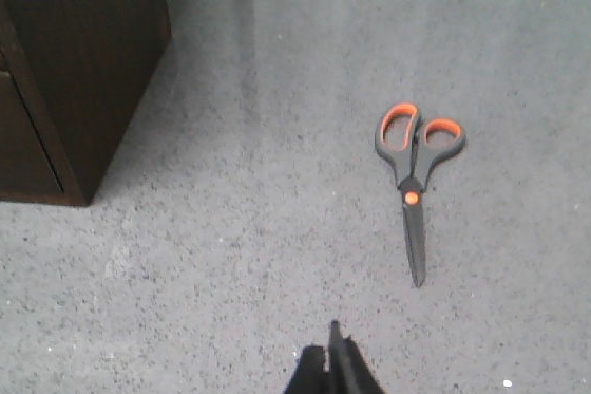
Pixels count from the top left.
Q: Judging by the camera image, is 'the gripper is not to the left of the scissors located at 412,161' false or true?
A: false
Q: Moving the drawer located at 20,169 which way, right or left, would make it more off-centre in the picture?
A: left
